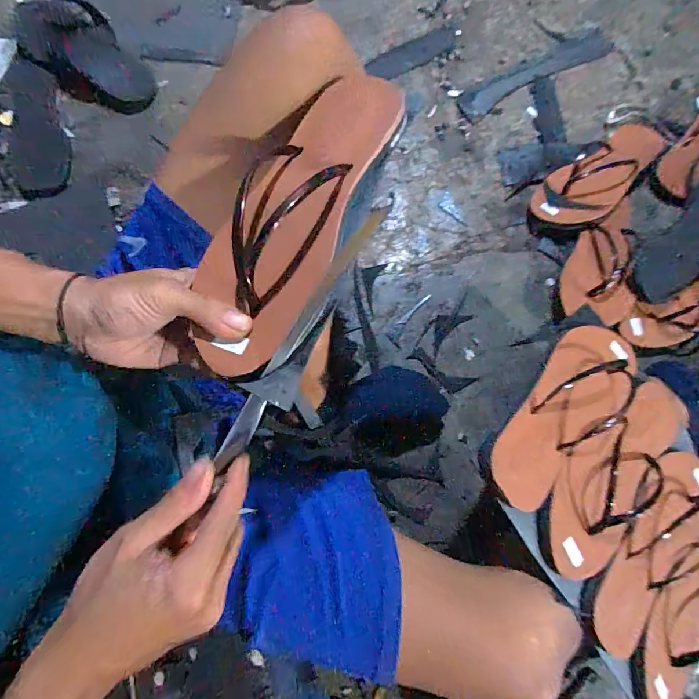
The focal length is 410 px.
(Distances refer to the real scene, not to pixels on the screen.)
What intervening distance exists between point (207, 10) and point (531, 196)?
2.095 feet

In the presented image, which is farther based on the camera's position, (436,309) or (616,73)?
(616,73)

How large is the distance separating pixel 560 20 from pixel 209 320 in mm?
826

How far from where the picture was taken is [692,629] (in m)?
0.41

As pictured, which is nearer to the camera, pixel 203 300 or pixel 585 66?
pixel 203 300

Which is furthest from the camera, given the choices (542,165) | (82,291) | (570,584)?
(542,165)

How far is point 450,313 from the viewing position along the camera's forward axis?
0.57 metres

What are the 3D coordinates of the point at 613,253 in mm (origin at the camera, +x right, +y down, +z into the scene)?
(368, -134, 565)

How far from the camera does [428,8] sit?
690mm

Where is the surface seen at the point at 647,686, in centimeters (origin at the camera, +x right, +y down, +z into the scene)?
(28.5, 32.2, 38.7)

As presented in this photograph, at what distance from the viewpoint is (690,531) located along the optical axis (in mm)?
440

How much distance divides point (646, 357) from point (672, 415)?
0.11 m

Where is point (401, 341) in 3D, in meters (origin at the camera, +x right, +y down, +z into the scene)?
(0.073, -0.012, 0.567)

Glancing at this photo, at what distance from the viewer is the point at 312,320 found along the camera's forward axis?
0.891ft

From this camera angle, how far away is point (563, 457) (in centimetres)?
38.3

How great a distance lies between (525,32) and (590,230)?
38.8cm

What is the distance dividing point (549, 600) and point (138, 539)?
1.132ft

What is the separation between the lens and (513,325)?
0.57 metres

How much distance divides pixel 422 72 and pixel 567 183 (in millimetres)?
305

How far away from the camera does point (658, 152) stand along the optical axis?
2.054 ft

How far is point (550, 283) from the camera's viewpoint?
0.58 metres

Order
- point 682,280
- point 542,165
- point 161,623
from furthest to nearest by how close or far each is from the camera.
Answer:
point 542,165, point 682,280, point 161,623

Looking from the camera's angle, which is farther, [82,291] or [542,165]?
[542,165]
